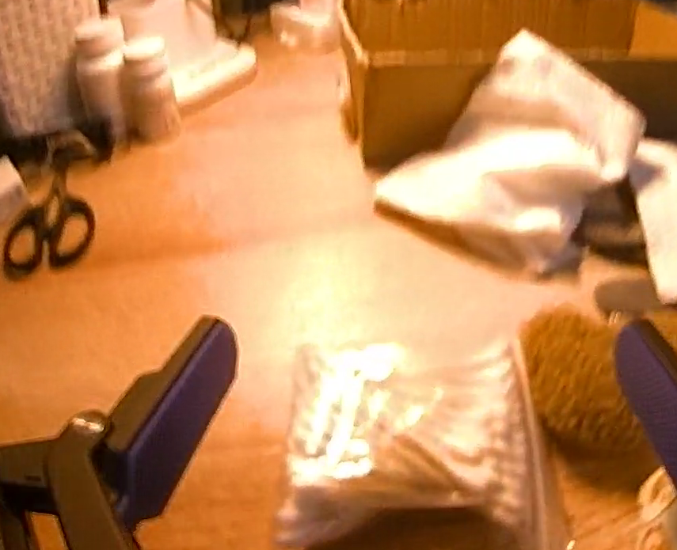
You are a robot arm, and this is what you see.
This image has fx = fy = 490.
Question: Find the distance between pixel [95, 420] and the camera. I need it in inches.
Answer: Estimated at 3.2 in.

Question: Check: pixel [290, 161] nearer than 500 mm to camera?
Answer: Yep.

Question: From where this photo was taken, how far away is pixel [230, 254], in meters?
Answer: Close to 0.228 m.

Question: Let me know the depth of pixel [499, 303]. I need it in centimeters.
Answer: 20.2 cm from the camera.

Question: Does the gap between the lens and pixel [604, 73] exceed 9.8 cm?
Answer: Yep.

